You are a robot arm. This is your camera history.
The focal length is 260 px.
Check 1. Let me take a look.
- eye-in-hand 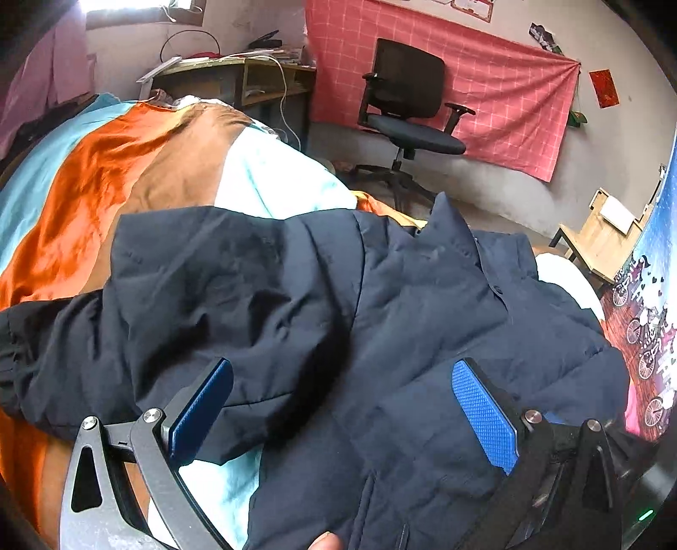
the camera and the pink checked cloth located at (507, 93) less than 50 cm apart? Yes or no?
no
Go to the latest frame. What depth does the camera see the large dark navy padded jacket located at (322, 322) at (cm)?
17.4 cm
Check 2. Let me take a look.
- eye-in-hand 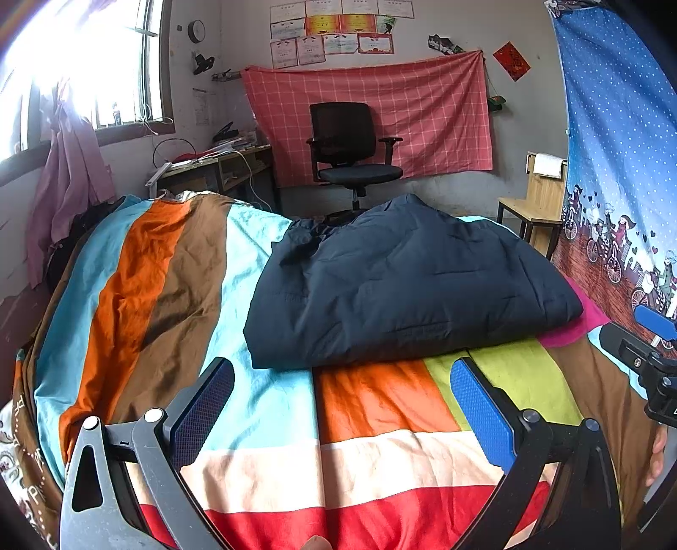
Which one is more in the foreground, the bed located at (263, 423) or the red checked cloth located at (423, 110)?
the bed
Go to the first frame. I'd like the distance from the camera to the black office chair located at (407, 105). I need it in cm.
116.7 cm
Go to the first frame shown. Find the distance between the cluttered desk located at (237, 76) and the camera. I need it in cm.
47.8 cm
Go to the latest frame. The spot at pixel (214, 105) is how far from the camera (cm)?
135.2 cm
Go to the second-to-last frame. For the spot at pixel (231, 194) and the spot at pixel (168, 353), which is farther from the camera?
the spot at pixel (231, 194)
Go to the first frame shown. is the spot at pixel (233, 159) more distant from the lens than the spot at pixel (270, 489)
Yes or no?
yes
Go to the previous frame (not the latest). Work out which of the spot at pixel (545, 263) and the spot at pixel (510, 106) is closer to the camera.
the spot at pixel (545, 263)
